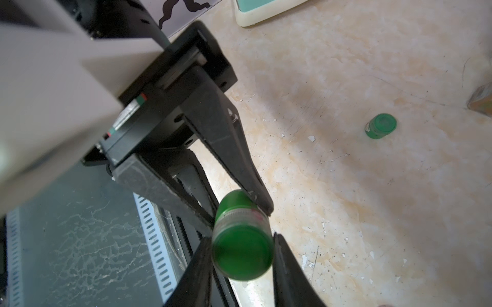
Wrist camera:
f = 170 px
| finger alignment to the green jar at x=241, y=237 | 0.0 cm to the right / 1.2 cm up |
